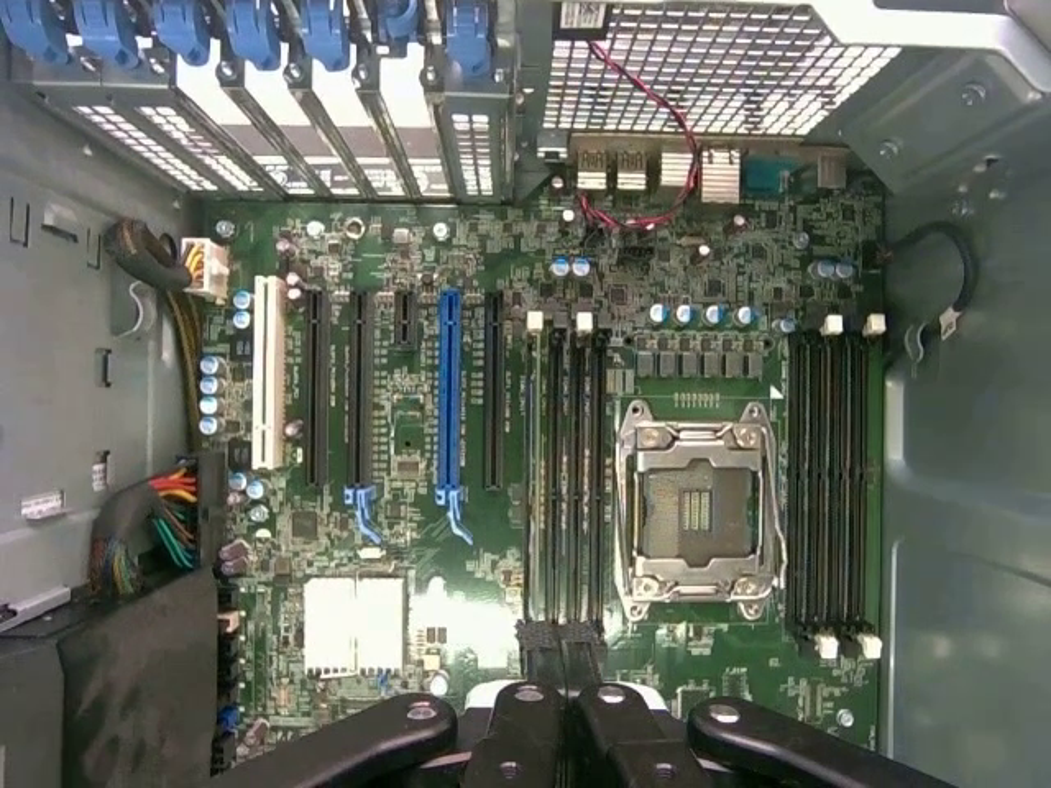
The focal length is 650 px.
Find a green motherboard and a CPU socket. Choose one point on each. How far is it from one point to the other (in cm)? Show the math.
Green motherboard: pixel (391, 575), depth ≈ 30.2 cm
CPU socket: pixel (698, 517), depth ≈ 30.5 cm
Gap across the image ≈ 14.7 cm
Depth gap = 30.5 − 30.2 = 0.3 cm
Distance = √(gap across the image² + depth gap²) = √(14.7² + 0.3²) = 14.7 cm
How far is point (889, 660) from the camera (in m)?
0.304
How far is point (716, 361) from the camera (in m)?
0.303
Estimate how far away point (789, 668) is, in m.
0.309
